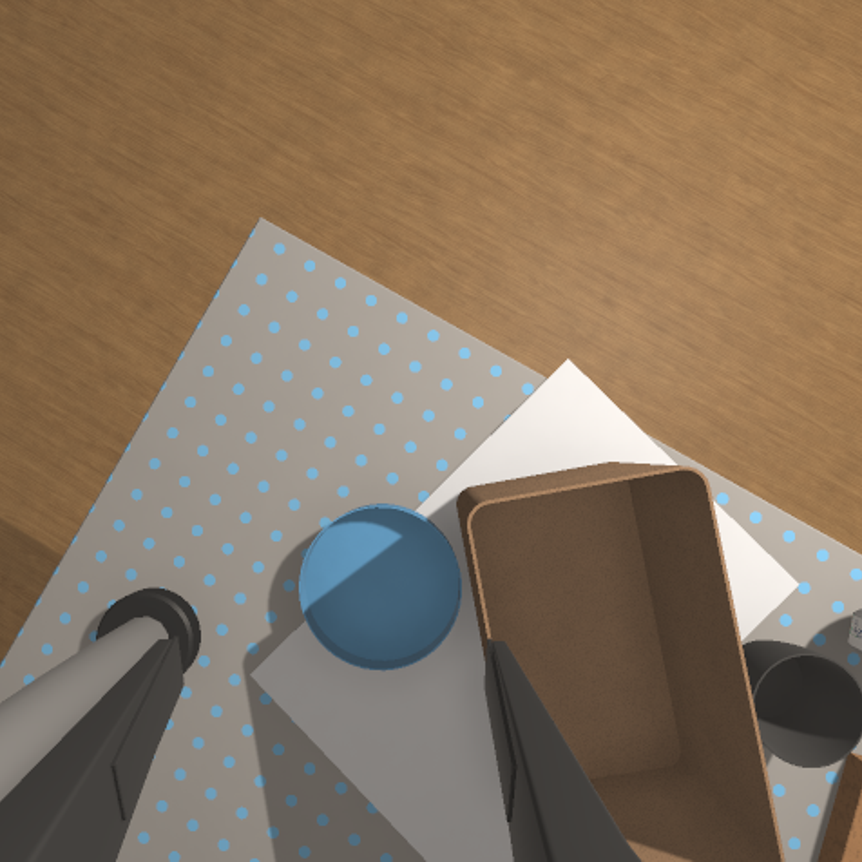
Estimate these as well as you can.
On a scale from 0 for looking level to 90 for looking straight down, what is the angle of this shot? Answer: Approx. 88°
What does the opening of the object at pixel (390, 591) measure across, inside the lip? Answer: Approx. 14.0 cm
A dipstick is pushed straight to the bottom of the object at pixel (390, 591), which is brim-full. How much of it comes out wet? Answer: Approx. 2.2 cm
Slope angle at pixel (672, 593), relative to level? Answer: Approx. 90°
